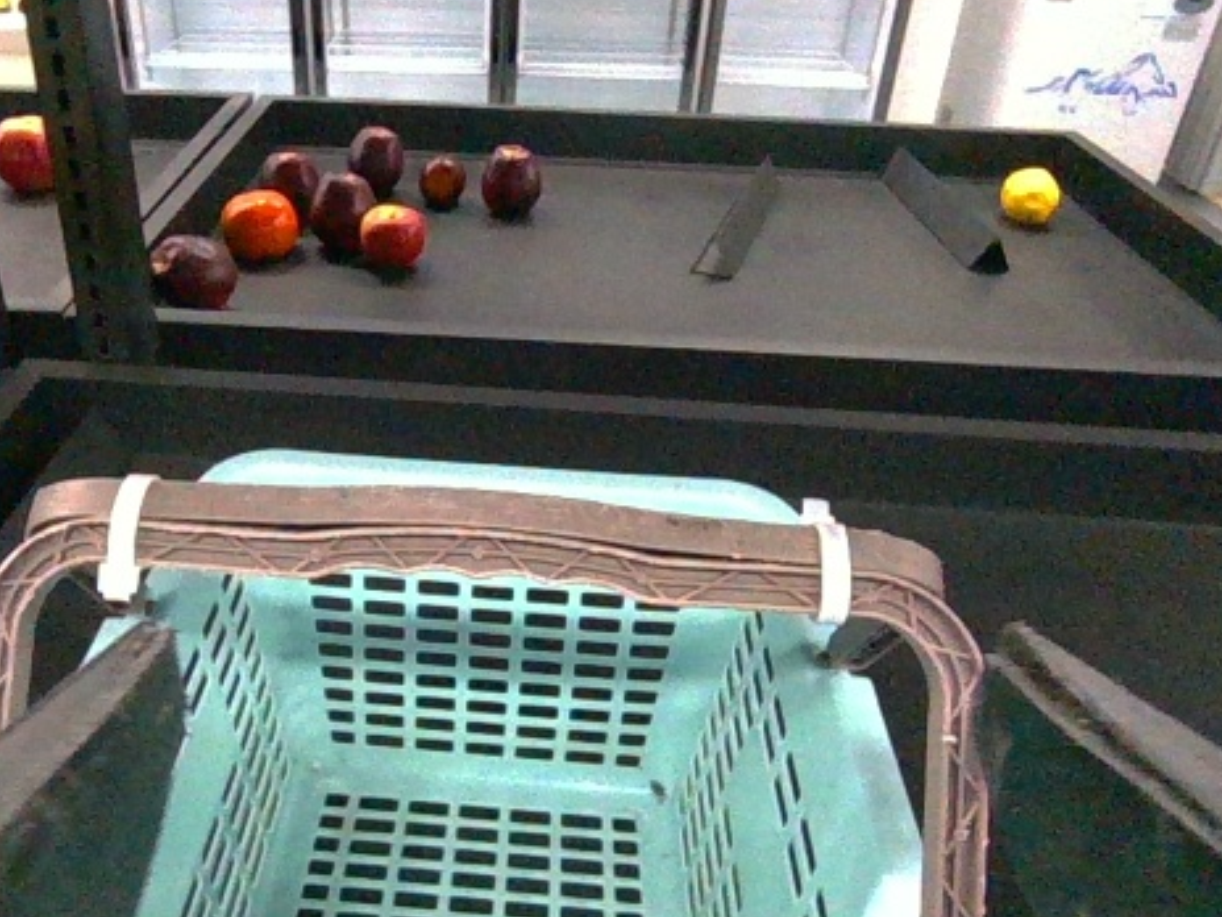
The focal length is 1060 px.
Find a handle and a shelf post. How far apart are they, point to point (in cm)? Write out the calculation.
Handle: at (304, 533), depth ≈ 29.5 cm
Shelf post: at (75, 40), depth ≈ 71.3 cm
Offset across the image ≈ 37.2 cm
Depth offset = 71.3 − 29.5 = 41.8 cm
Distance = √(offset across the image² + depth offset²) = √(37.2² + 41.8²) = 56.0 cm
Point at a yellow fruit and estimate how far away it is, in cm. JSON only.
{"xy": [1031, 196], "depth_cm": 132.8}
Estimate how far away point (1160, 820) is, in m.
0.076
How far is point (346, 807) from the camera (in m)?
0.574
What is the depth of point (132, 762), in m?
0.088
